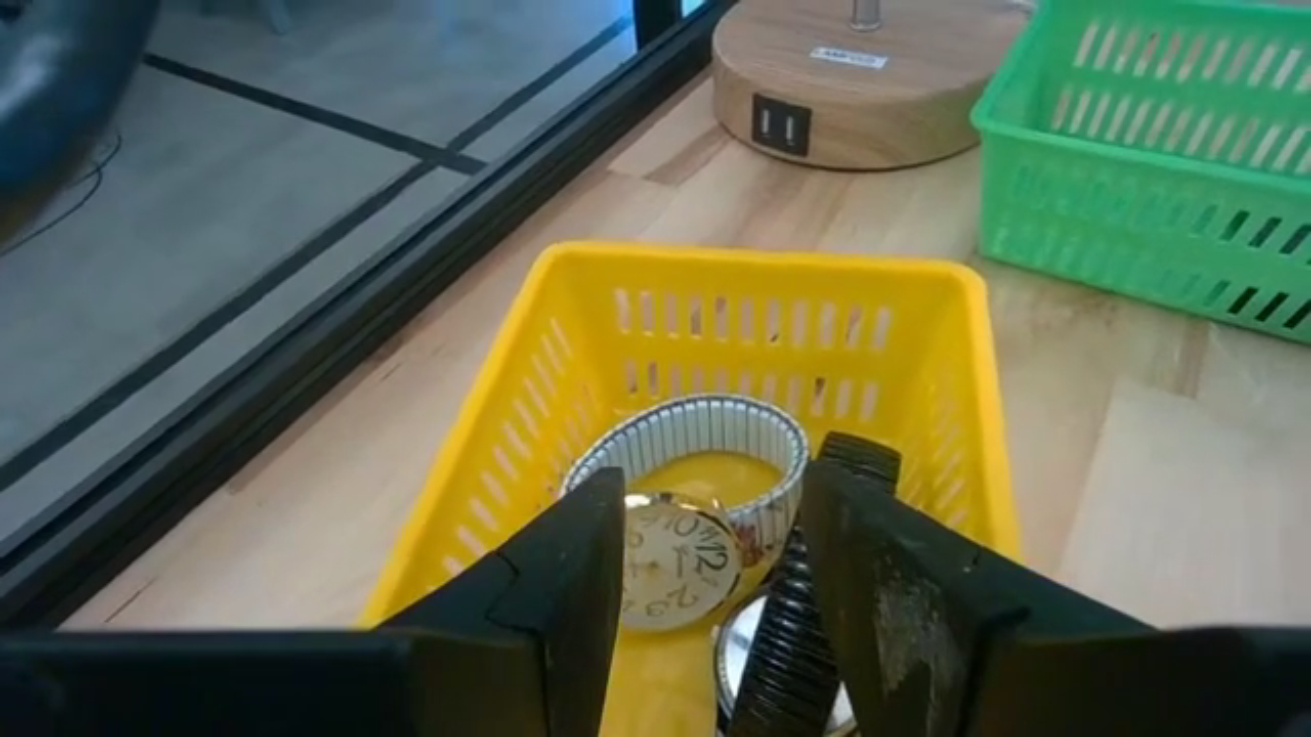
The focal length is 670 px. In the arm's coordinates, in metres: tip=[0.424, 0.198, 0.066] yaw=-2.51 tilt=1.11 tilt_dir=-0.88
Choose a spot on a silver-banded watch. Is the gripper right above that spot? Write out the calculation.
Silver-banded watch: at (699, 541)
Spot straight below the gripper: (734, 628)
Offset right in the picture ~ -0.007 m
Offset up in the picture ~ 0.015 m
Picture right, in the arm's axes = (cos(yaw), sin(yaw)) = (cos(-2.51), sin(-2.51)) = (-0.807, -0.590)
Picture up, in the arm's axes = (-sin(yaw), cos(yaw)) = (0.590, -0.807)
Move = offset right * picture right + offset up * picture up = -0.007 * (-0.807, -0.590) + 0.015 * (0.590, -0.807) = (0.014, -0.008) m
New position = tip + move = (0.424, 0.198) + (0.014, -0.008) = (0.438, 0.190) m
Length of the move = sqrt(0.014**2 + (-0.008)**2) = 0.016 m
Lined up (within 0.02 m)? 0.016 < 0.02, so yes
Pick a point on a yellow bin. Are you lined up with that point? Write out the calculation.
Yellow bin: at (844, 336)
Spot straight below the gripper: (734, 628)
Offset right in the picture ~ 0.035 m
Offset up in the picture ~ 0.067 m
Picture right, in the arm's axes = (cos(yaw), sin(yaw)) = (cos(-2.51), sin(-2.51)) = (-0.807, -0.590)
Picture up, in the arm's axes = (-sin(yaw), cos(yaw)) = (0.590, -0.807)
Move = offset right * picture right + offset up * picture up = 0.035 * (-0.807, -0.590) + 0.067 * (0.590, -0.807) = (0.011, -0.075) m
New position = tip + move = (0.424, 0.198) + (0.011, -0.075) = (0.435, 0.123) m
Length of the move = sqrt(0.011**2 + (-0.075)**2) = 0.076 m
Lined up (within 0.02 m)? 0.076 >= 0.02, so no
